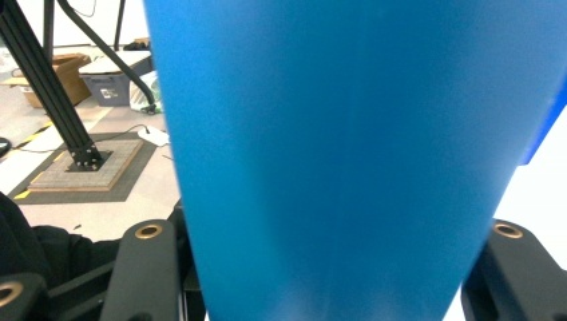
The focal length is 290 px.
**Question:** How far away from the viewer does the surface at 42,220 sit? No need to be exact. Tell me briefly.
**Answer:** It's 130 cm away.

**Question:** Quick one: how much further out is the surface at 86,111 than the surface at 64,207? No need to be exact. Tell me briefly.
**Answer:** The gap is 85 cm.

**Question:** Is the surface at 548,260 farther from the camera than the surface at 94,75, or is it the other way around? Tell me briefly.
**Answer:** The surface at 94,75 is further.

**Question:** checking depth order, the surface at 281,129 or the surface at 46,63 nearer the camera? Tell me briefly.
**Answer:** Looks like the surface at 281,129.

